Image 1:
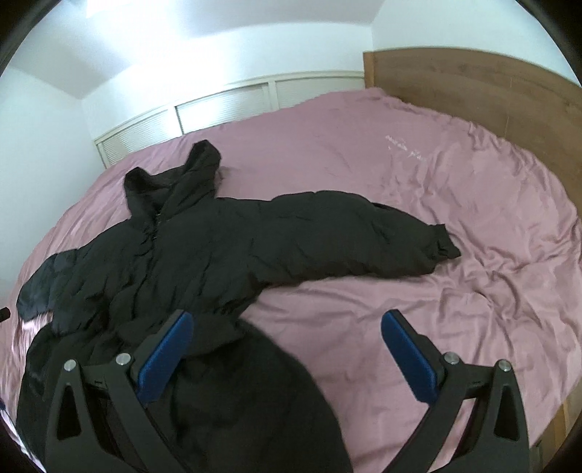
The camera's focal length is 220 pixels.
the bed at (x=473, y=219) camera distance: 33.9cm
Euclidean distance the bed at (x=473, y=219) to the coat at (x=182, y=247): 59.1cm
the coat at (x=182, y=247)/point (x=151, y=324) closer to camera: Point (x=151, y=324)
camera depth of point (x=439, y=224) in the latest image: 37.9cm
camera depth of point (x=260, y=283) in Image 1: 30.7cm
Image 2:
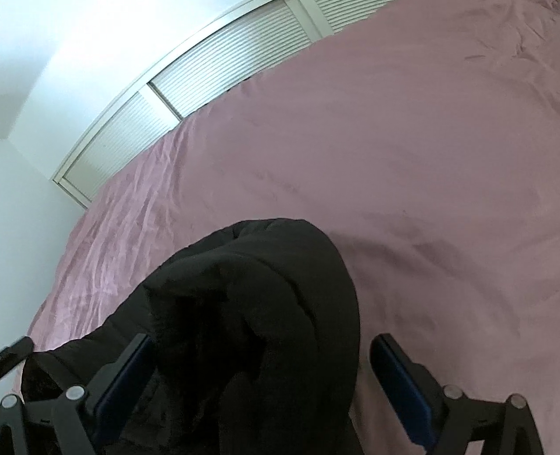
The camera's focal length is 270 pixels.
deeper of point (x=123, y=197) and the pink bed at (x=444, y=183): Point (x=123, y=197)
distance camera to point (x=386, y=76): 36.8cm
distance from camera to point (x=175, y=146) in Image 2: 71.7cm
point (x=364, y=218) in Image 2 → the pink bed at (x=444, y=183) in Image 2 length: 8.4cm
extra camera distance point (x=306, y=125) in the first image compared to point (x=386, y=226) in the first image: 59.6cm
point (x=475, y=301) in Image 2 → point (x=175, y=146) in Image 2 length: 77.3cm
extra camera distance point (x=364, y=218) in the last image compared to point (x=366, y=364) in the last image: 8.0cm
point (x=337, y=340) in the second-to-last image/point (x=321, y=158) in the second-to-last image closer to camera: Point (x=337, y=340) in the second-to-last image
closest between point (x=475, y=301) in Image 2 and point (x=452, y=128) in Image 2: Point (x=475, y=301) in Image 2
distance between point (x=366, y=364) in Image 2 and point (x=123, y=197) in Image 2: 83.4cm
